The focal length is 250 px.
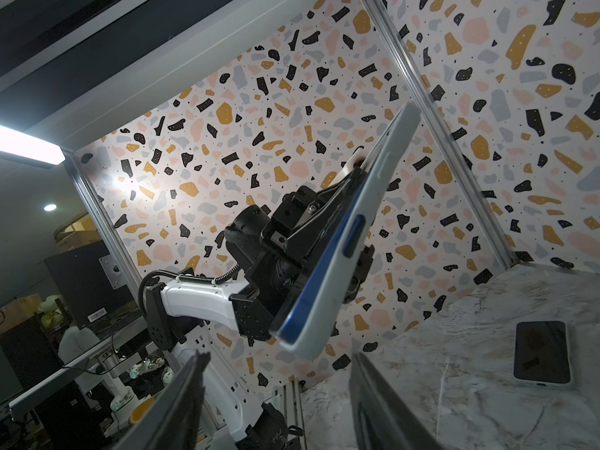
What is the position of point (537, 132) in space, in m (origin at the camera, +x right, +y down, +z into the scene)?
(0.508, -0.188, 0.594)

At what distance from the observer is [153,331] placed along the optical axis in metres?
0.447

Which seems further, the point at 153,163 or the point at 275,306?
the point at 153,163

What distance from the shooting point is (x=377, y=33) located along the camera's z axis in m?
0.809

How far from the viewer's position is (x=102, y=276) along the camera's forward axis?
0.790 metres

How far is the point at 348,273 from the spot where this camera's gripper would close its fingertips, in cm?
4.6

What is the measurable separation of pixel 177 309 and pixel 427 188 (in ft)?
2.515

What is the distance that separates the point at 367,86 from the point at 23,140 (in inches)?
36.85

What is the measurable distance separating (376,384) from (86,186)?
0.937 m

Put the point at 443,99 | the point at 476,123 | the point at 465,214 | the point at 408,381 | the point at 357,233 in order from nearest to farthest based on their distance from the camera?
the point at 357,233
the point at 408,381
the point at 476,123
the point at 443,99
the point at 465,214

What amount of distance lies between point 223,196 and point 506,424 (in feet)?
2.512

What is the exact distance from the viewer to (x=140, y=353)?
79.0 centimetres

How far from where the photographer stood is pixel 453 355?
1.931 ft

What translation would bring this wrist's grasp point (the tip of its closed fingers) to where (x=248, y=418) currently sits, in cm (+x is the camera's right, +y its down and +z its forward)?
(-8.4, 27.3, 35.1)

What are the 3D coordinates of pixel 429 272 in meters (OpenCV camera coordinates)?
(0.397, 0.136, 0.824)

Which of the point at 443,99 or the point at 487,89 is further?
the point at 443,99

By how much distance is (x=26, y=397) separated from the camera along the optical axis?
58.5 cm

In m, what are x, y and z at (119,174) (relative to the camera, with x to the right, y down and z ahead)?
(-0.574, -0.150, 0.750)

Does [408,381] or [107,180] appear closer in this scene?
[408,381]

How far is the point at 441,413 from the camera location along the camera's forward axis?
48.5 cm

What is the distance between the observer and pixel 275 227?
240mm

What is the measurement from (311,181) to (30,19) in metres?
2.149

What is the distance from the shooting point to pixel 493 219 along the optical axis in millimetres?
806

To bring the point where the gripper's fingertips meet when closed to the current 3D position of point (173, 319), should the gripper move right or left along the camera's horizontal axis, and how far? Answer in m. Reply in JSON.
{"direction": "left", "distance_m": 0.225}

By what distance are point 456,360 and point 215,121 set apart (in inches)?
34.26

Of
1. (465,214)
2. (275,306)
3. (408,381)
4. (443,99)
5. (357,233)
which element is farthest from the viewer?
(465,214)

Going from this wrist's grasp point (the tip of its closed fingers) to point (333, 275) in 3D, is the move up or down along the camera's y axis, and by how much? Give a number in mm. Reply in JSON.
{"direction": "up", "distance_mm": 30}
